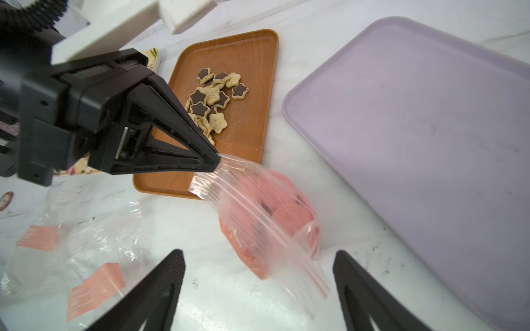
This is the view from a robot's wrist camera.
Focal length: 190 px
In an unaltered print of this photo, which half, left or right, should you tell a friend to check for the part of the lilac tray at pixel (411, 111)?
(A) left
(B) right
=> (B) right
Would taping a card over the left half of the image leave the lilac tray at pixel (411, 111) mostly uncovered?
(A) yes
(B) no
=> (A) yes
